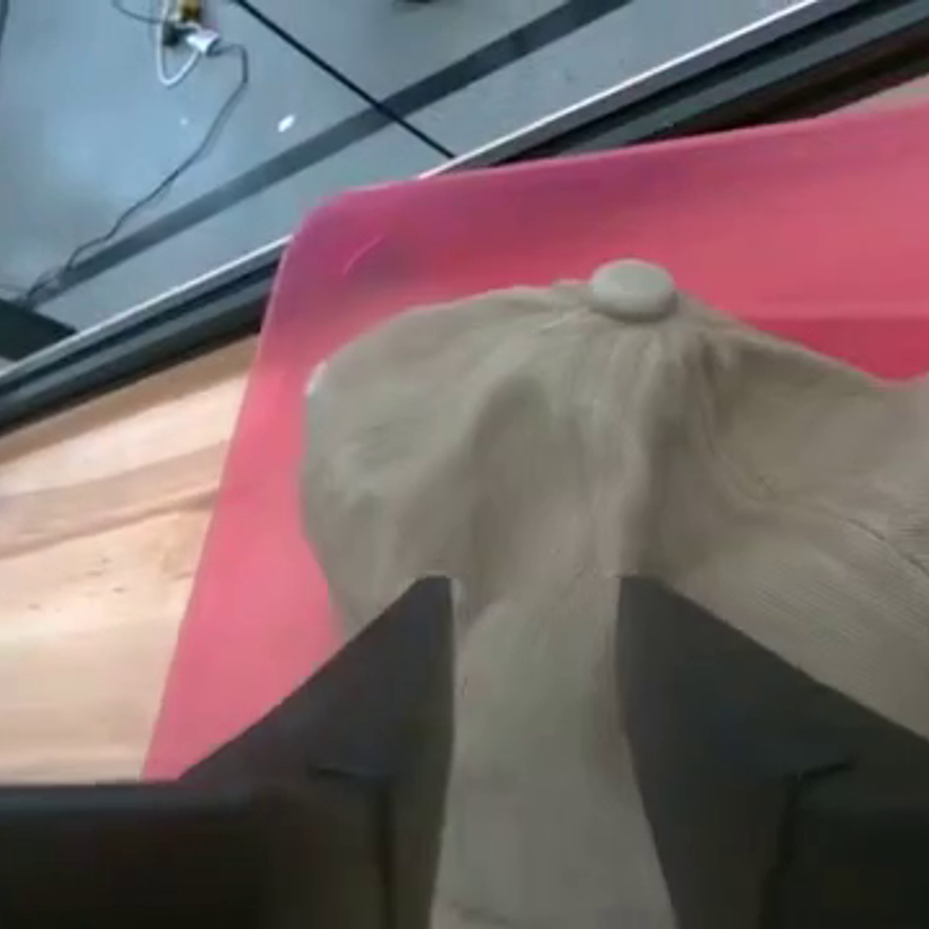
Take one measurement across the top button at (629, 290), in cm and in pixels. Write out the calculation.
Actual size ≈ 1.5 cm
Endpoints: (589, 290), (674, 290)
Apparent size = 674 - 589 = 85 px
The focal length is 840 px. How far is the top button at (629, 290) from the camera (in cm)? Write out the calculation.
Distance from the camera = focal length × actual size / apparent size = 840 × 1.5 / 85 = 14.8 cm
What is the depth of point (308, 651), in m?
0.218
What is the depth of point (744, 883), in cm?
6.8
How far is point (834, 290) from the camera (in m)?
0.181
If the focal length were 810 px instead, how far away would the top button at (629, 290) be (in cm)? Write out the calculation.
Distance from the camera = focal length × actual size / apparent size = 810 × 1.5 / 85 = 14.3 cm
